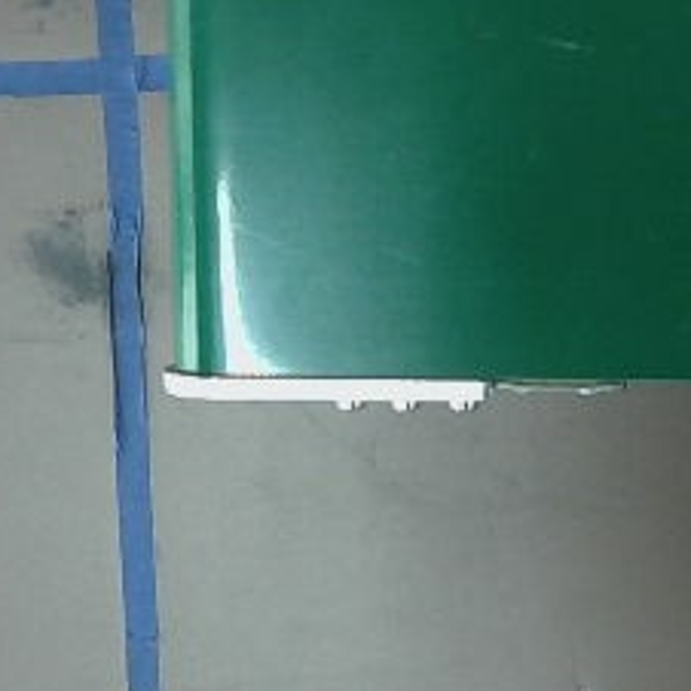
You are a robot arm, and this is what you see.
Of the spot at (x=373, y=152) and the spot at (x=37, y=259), the spot at (x=373, y=152) is higher.
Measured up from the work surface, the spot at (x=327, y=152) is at 2.8 inches.
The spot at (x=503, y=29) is 2.7 inches above the work surface.
